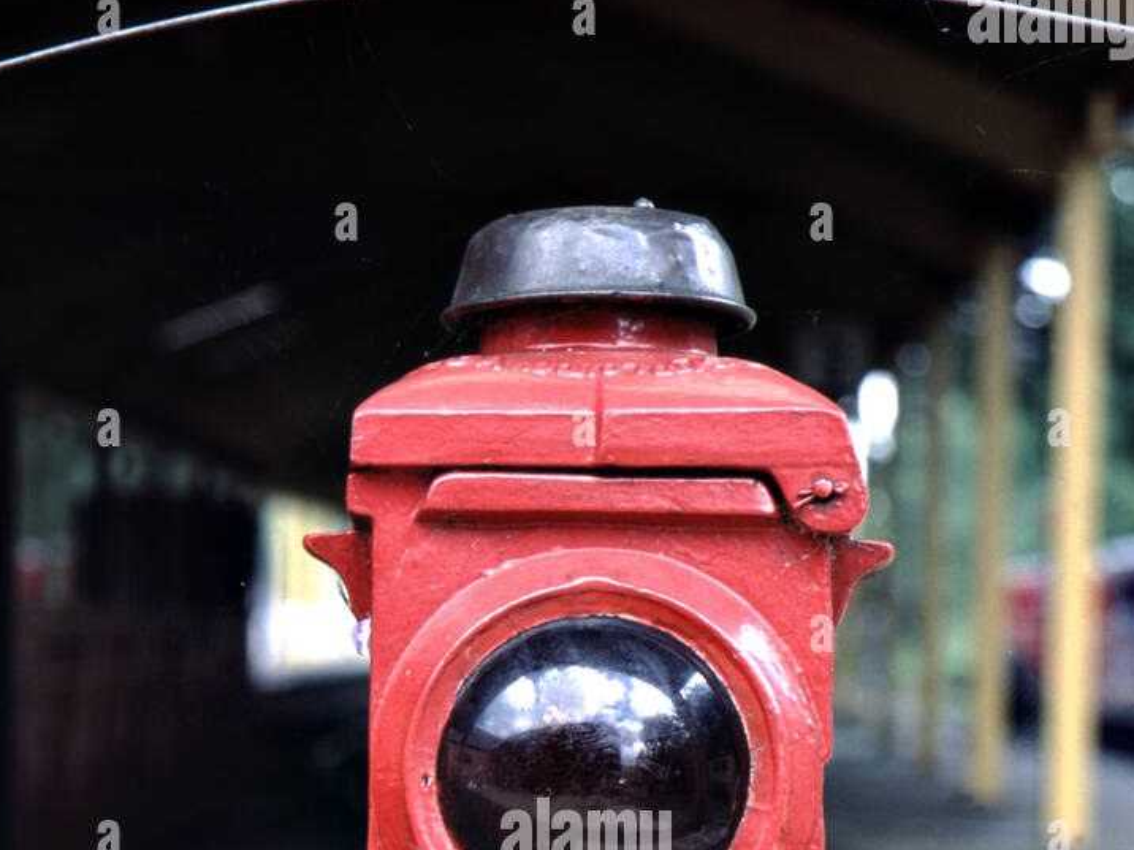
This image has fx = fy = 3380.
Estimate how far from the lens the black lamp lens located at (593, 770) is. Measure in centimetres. Roughly 96 centimetres
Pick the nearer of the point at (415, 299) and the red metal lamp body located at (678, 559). The red metal lamp body located at (678, 559)
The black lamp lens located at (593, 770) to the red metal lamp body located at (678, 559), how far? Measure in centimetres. Roughly 7 centimetres
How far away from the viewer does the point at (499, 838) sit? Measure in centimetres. Roughly 97 centimetres
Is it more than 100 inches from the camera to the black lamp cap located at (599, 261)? Nope
